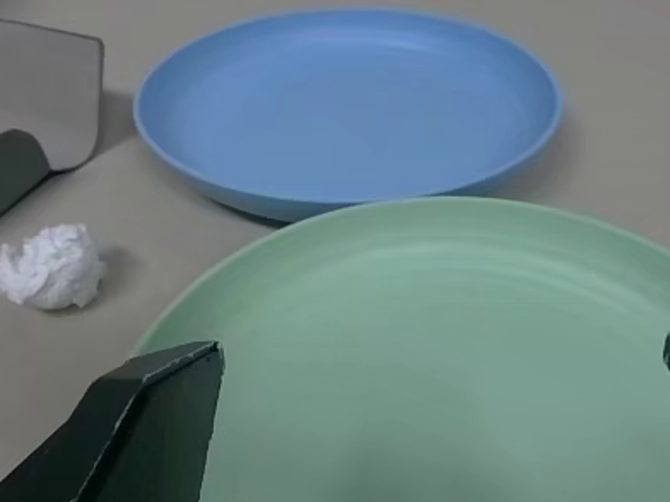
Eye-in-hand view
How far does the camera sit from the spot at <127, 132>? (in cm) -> 33
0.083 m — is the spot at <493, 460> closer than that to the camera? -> No.
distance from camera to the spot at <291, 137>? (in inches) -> 13
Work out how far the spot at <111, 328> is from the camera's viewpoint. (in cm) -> 23
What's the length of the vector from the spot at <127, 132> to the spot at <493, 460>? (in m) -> 0.23
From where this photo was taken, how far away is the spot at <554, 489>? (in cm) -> 17
